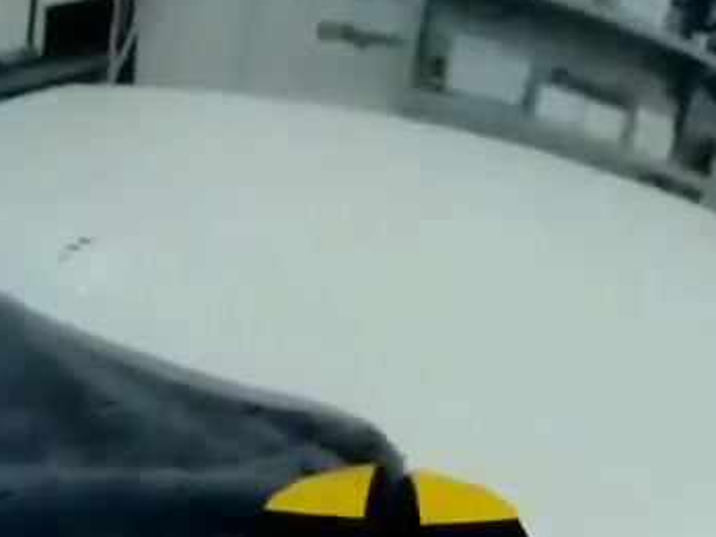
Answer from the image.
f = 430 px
Q: closest to cam between the point at <714, 120> and the point at <414, 336>?
A: point at <414, 336>
Q: Could you work out the distance between the point at <414, 336> and the point at <575, 457>? Use metres.
A: 0.087
Q: Compute the norm of the vector from the point at <714, 120> to the point at <212, 367>. Use metres.
A: 2.798
Q: What's the distance to the point at <101, 459> from the camera position? Use metres.
A: 0.108
Q: whether the point at <455, 81> is farther from the viewer than the point at <498, 155>
A: Yep
